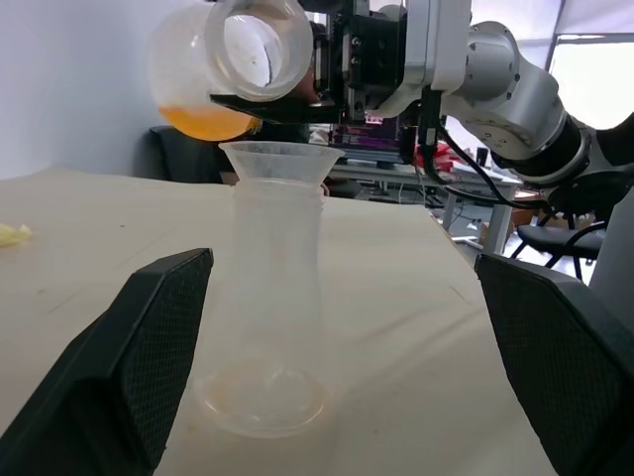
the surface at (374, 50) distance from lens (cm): 21.1
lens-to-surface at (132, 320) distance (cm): 6.3
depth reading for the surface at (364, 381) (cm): 24.7
